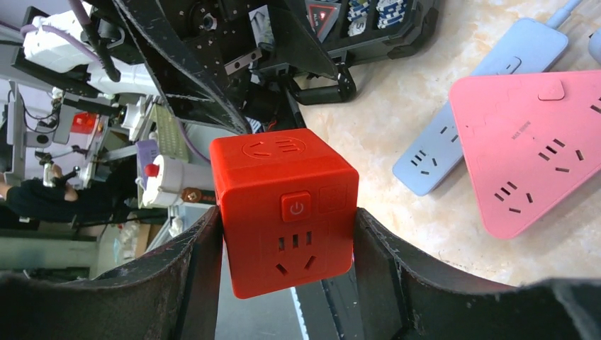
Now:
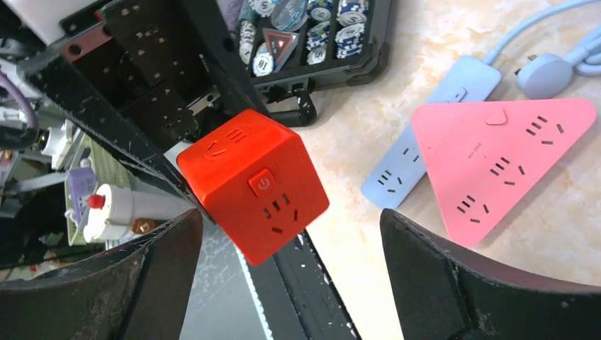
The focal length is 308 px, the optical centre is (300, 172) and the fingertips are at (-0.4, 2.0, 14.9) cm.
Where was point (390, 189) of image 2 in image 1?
[423, 171]
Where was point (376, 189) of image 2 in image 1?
[409, 170]
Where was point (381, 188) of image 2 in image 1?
[414, 169]
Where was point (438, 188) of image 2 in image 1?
[474, 172]
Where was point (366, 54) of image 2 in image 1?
[408, 22]
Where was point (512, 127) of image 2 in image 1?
[572, 103]
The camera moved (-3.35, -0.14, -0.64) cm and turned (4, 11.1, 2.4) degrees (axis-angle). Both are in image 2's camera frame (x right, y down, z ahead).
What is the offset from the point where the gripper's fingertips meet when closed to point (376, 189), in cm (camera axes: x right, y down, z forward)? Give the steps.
Match in image 1: (409, 170)
Lens distortion: small
Corrected for the turn = (409, 170) rotated by (-4, -11.1, -2.4) degrees = (346, 188)
Parallax in x = 346 − 376 = -30 px
Pixels from centre = 346 − 300 = 46 px
Depth = (focal length × move right − pixels from centre × move ahead) / parallax = (308 × (-3.35) − 46 × (-0.64)) / (-30) = (-1031.8 − (-29.44)) / (-30) = -1002.36 / (-30) = 33.4 cm
Right of the camera = (x − centre x) × depth / focal length = (376 − 300) × 33.4 / 308 = 8.2 cm
Down from the camera = (y − centre y) × depth / focal length = (189 − 172) × 33.4 / 308 = 1.8 cm
Offset = (right, down, depth) − fingertips = (8.2, 1.8, 33.4) − (-0.4, 2.0, 14.9) = (8.6, -0.2, 18.5) cm
If I closed now, would that point be between the fingertips? no
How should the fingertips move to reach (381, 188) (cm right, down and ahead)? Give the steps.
Match in image 1: (414, 169)
Lens distortion: small
Corrected for the turn = (414, 169) rotated by (-4, -11.1, -2.4) degrees = (350, 187)
Parallax in x = 350 − 381 = -31 px
Pixels from centre = 350 − 300 = 50 px
Depth = (focal length × move right − pixels from centre × move ahead) / parallax = (308 × (-3.35) − 50 × (-0.64)) / (-31) = (-1031.8 − (-32)) / (-31) = -999.8 / (-31) = 32.3 cm
Right of the camera = (x − centre x) × depth / focal length = (381 − 300) × 32.3 / 308 = 8.5 cm
Down from the camera = (y − centre y) × depth / focal length = (188 − 172) × 32.3 / 308 = 1.7 cm
Offset = (right, down, depth) − fingertips = (8.5, 1.7, 32.3) − (-0.4, 2.0, 14.9) = (8.9, -0.3, 17.4) cm
If I closed now, would that point be between the fingertips? no
